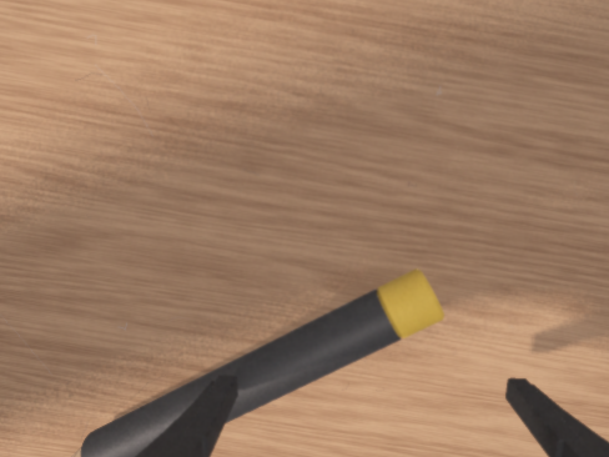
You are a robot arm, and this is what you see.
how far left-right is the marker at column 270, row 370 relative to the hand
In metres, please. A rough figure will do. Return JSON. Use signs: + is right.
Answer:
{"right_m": -0.03}
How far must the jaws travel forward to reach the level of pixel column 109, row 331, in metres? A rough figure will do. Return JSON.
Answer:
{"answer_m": 0.02}
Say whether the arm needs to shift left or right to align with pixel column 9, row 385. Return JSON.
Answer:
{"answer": "left"}
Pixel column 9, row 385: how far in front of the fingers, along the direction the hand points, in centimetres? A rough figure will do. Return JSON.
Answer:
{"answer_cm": 2}
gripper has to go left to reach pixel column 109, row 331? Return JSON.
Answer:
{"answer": true}
